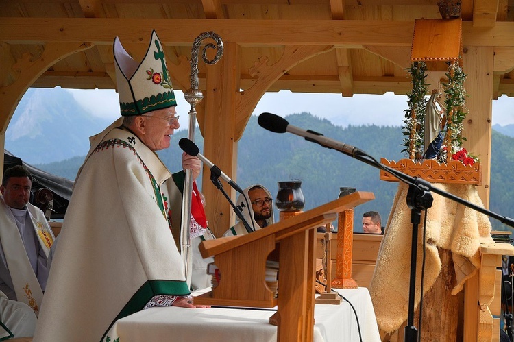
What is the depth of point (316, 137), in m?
2.076
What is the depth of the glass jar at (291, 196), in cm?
279.5
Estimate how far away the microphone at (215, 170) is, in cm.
293.6
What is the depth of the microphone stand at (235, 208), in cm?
296.9
